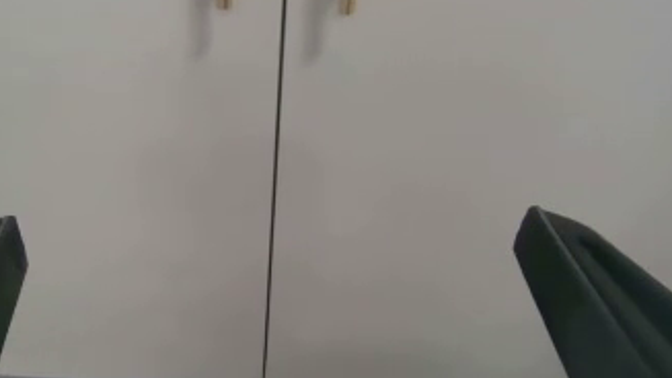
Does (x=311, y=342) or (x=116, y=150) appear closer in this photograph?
(x=116, y=150)

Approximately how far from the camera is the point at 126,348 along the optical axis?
0.654 meters

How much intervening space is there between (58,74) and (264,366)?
0.364 m

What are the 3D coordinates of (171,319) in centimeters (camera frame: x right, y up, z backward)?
(-16.4, -13.0, -63.3)

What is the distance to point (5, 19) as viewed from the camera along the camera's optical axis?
452 mm

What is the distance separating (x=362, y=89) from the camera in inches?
19.67

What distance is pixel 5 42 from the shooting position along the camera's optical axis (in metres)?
0.460

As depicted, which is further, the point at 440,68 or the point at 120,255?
the point at 120,255

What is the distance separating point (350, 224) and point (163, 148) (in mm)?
169

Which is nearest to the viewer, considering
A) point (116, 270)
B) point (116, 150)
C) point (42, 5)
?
point (42, 5)

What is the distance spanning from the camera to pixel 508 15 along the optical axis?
1.556ft

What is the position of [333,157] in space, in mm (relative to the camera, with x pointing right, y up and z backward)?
(-5, 23, -532)

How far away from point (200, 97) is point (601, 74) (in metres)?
0.282

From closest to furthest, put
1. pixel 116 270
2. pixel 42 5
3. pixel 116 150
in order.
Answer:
pixel 42 5, pixel 116 150, pixel 116 270

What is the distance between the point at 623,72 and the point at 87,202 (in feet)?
1.376

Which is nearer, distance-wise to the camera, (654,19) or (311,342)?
(654,19)

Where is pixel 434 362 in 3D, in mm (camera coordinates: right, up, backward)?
(97, -177, -680)

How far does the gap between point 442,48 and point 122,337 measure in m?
0.414

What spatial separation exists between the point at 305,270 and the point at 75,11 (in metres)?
0.291

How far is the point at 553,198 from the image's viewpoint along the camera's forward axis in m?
0.566

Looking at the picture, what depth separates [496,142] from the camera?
0.532 meters

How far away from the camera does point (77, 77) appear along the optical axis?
480mm

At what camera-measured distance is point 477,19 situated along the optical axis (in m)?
0.475
